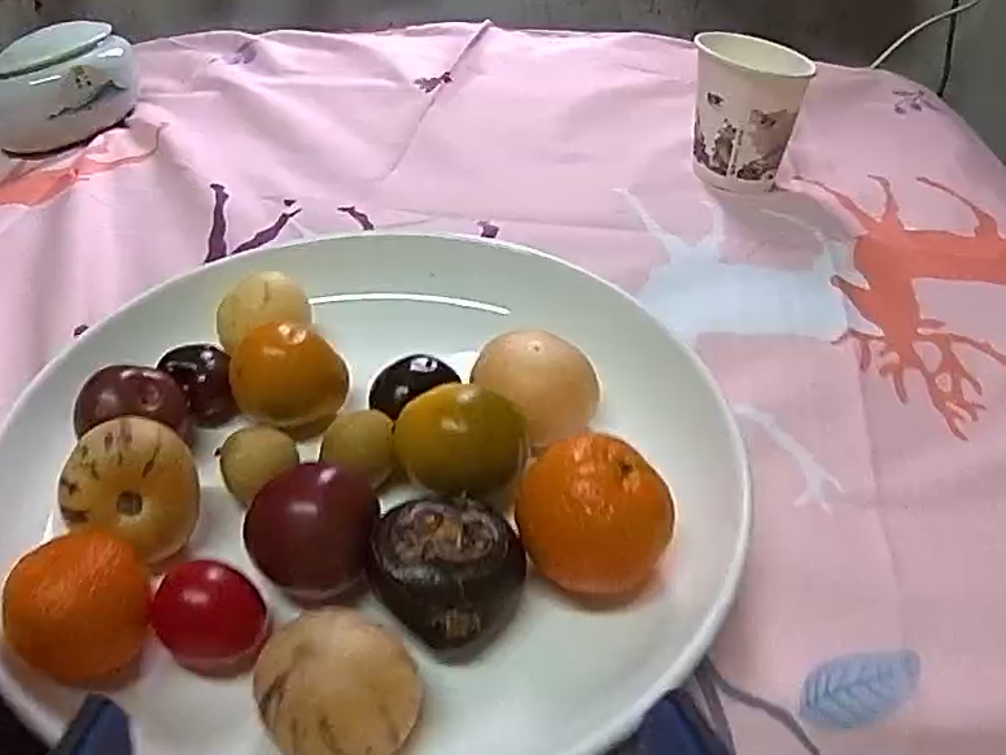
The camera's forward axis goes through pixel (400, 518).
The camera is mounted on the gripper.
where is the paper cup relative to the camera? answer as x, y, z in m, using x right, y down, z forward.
(0.195, -0.223, 0.359)
